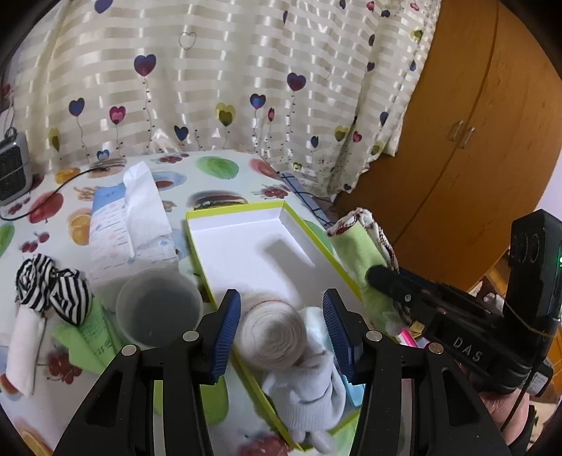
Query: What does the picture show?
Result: A black gripper reaches over a cluttered kitchen table with a green-edged white box, in front of a curtain with a heart pattern.
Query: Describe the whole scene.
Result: A table with a fruit-patterned covering holds a white box with a green rim, with several wrapped or bagged items at its near end, and other items to its left. A black gripper reaches in from the front, and another black device at the right is near a crinkled green and white package. Behind the table are a pale curtain with colourful hearts and a brown wooden cabinet.
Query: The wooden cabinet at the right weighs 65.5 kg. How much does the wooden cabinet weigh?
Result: 65.5 kg
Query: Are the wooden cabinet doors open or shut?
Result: The cabinet doors are shut.
Query: Is pixel (381, 192) at less than 1800mm from the camera? Return a boolean.
Result: true
